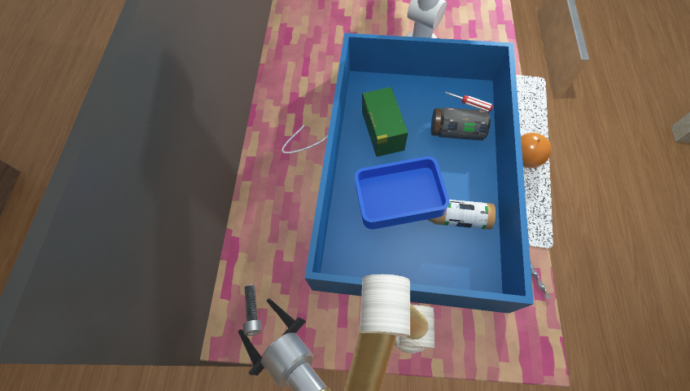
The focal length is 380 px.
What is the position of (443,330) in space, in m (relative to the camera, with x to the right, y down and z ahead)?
(0.195, 0.267, 0.762)

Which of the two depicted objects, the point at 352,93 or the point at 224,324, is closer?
the point at 224,324

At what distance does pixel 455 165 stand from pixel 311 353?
53.6 centimetres

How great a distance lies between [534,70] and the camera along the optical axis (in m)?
2.15

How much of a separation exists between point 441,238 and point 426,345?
266 mm

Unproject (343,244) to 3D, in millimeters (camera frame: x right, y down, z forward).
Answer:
(-3, 107, 836)

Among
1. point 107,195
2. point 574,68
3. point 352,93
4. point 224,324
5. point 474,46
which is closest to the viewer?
point 107,195

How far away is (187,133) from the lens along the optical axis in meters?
0.66

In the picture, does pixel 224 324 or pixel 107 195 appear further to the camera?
pixel 224 324

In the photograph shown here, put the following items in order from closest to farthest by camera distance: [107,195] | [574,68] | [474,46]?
[107,195] < [474,46] < [574,68]

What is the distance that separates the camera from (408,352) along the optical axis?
719 mm

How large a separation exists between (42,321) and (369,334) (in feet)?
1.13

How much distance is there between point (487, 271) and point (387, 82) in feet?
1.76

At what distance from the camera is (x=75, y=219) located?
0.42m

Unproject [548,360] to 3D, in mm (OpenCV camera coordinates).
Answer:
(388, 315, 732)

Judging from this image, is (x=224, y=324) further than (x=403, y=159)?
No

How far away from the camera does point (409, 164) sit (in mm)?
822

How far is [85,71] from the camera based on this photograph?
7.463ft

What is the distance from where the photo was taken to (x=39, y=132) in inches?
82.88

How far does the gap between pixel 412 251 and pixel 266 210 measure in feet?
1.12

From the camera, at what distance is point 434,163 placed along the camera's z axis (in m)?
0.81

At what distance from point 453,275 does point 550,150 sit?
0.35m

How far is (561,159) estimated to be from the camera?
75.47 inches
